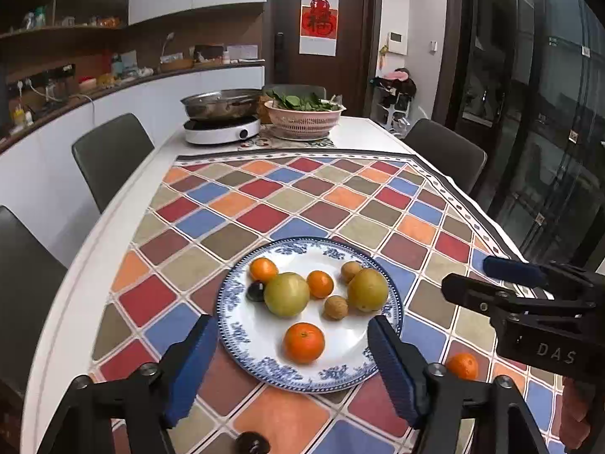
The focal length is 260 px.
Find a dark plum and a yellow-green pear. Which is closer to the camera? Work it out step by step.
Dark plum: at (252, 446), depth ~ 16.5 cm
Yellow-green pear: at (368, 289), depth ~ 27.0 cm
Compare the depths: 16.5 < 27.0
Closer: dark plum
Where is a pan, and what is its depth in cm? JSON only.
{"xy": [220, 109], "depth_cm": 62.1}
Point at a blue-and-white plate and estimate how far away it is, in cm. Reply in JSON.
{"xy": [253, 344], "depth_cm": 25.3}
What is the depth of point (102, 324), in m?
0.26
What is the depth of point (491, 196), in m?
1.25
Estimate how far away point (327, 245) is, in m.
0.36
